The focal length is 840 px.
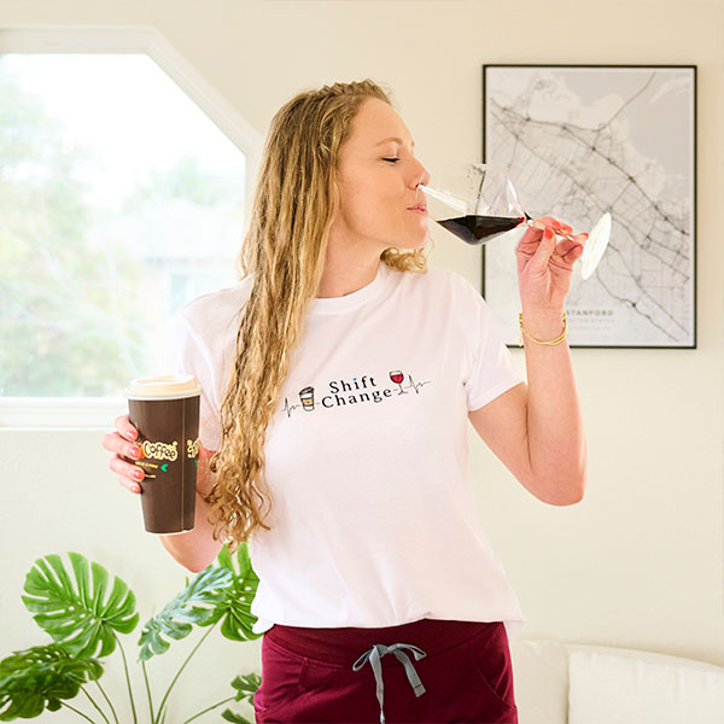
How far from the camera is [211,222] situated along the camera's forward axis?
2.62 metres

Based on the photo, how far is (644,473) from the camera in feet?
8.06

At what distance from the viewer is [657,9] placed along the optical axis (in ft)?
7.86

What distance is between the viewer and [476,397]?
130cm

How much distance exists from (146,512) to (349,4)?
1.83 metres

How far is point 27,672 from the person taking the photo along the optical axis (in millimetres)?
2051

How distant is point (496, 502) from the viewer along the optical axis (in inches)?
97.3

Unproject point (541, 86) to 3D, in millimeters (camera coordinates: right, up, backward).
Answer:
(509, 783, -2396)

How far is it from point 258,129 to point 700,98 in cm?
127

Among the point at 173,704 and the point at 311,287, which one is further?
the point at 173,704

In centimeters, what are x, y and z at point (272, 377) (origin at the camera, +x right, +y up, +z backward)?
(-13, -2, -126)

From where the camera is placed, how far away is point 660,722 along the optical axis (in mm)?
2270

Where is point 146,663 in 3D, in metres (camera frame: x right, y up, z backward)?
(-0.64, -0.89, -2.51)

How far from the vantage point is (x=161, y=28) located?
242 cm

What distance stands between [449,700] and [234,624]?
1.13 m

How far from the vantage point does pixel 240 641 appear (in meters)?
2.29

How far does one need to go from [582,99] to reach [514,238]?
43 centimetres

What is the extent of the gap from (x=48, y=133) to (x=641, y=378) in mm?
1932

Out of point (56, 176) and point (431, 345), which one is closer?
point (431, 345)

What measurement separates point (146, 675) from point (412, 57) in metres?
1.95

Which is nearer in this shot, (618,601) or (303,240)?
(303,240)
